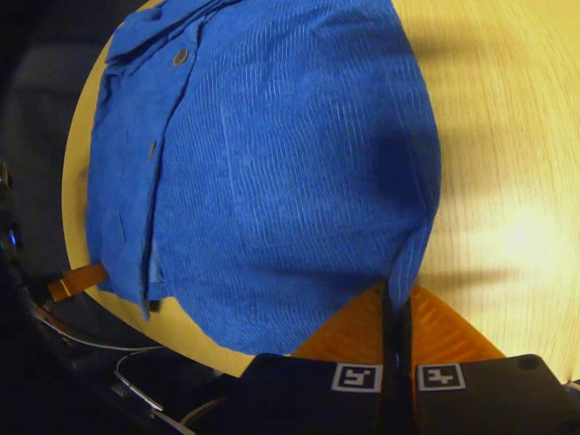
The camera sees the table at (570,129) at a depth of 0.084 metres.
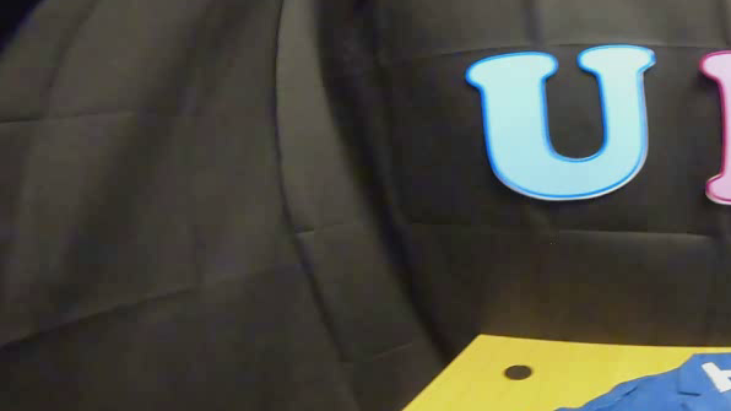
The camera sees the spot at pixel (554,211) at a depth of 0.669 metres.
